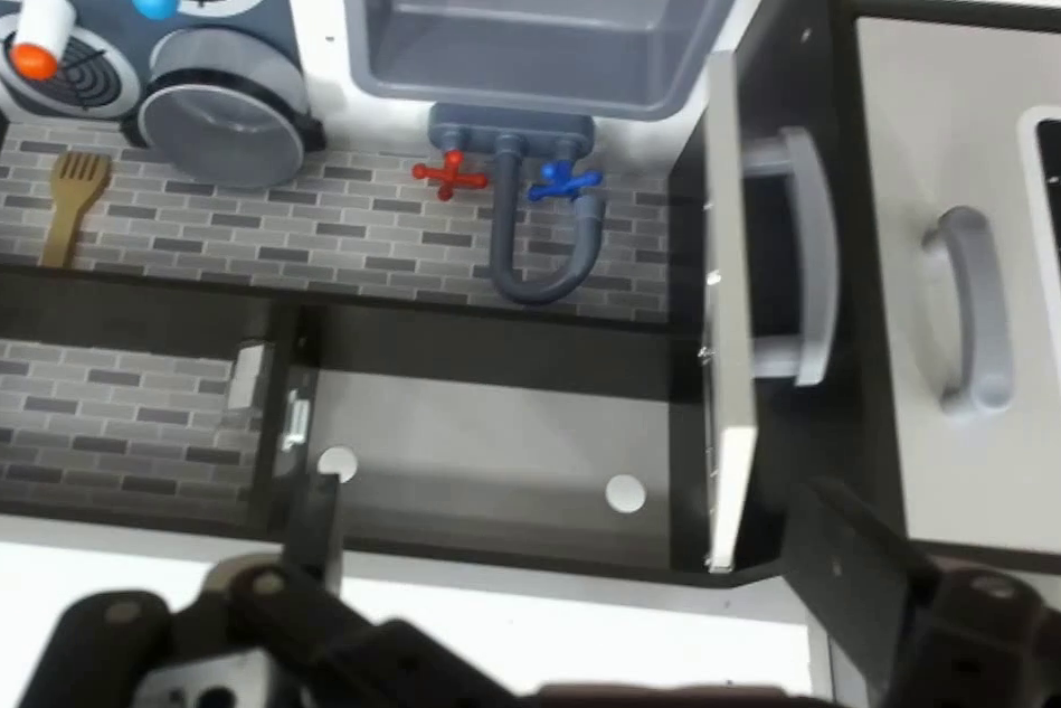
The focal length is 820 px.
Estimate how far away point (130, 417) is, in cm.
64.3
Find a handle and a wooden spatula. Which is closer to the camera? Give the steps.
Handle: pixel (958, 244), depth: about 36.1 cm
Wooden spatula: pixel (84, 169), depth: about 70.4 cm
Comparison: 36.1 < 70.4
Answer: handle
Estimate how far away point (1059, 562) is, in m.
0.342
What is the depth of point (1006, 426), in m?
0.363
